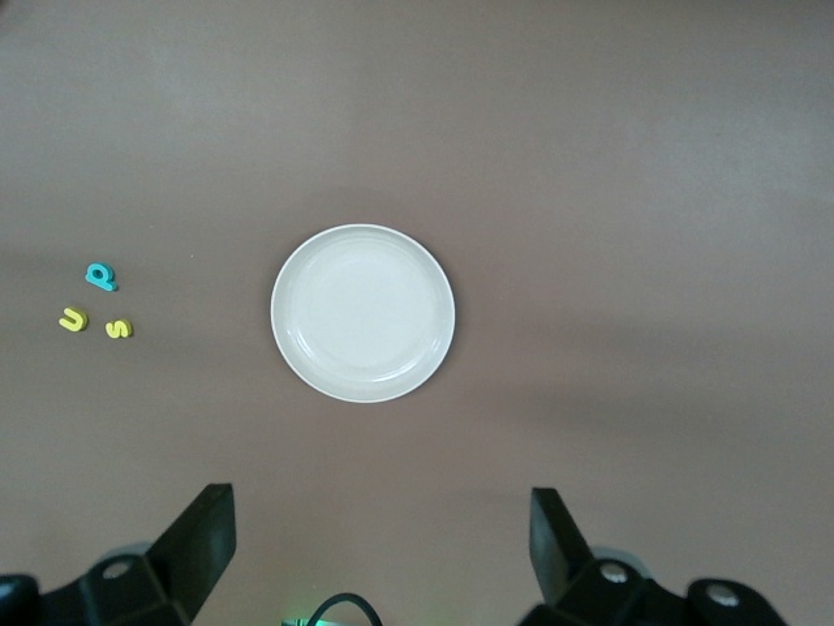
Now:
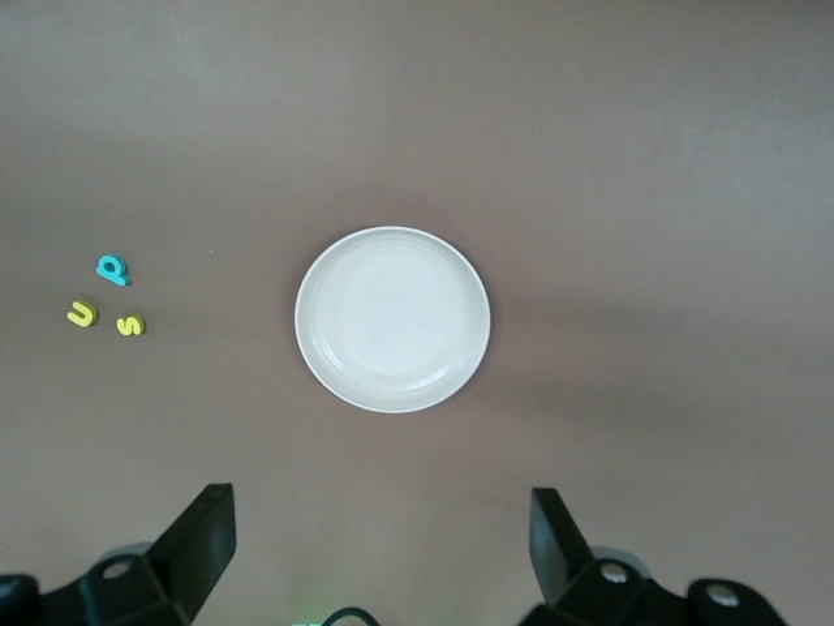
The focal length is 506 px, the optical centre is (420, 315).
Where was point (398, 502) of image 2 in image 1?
[379, 492]
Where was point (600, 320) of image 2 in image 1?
[561, 306]
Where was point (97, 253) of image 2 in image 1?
[86, 261]
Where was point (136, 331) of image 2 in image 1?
[124, 334]
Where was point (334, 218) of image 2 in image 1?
[304, 219]
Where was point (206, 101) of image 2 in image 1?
[182, 116]
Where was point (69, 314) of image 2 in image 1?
[61, 320]
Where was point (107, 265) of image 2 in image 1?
[95, 272]
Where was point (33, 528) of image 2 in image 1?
[31, 530]
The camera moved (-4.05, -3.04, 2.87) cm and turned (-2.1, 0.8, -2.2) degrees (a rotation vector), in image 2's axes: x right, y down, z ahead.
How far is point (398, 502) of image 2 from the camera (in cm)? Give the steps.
Match in image 1: (379, 492)
Lens distortion: small
With the camera's turn undone = (379, 492) rotated by (2.1, -0.8, 2.2) degrees = (366, 470)
Shift in x = 366 - 398 = -32 px
Pixels from centre = 366 - 420 = -54 px
Depth = (focal length · move right - pixels from centre · move ahead) / shift = (506 · (-4.05) - (-54) · 2.87) / (-32) = (-2049.3 - (-154.98)) / (-32) = -1894.32 / (-32) = 59.2 cm
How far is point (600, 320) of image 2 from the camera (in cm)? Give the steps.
Match in image 1: (561, 306)
Lens distortion: small
With the camera's turn undone = (561, 306) rotated by (2.1, -0.8, 2.2) degrees = (554, 293)
Shift in x = 554 - 600 = -46 px
Pixels from centre = 554 - 420 = 134 px
Depth = (focal length · move right - pixels from centre · move ahead) / shift = (506 · (-4.05) - 134 · 2.87) / (-46) = (-2049.3 - 384.58) / (-46) = -2433.88 / (-46) = 52.9 cm
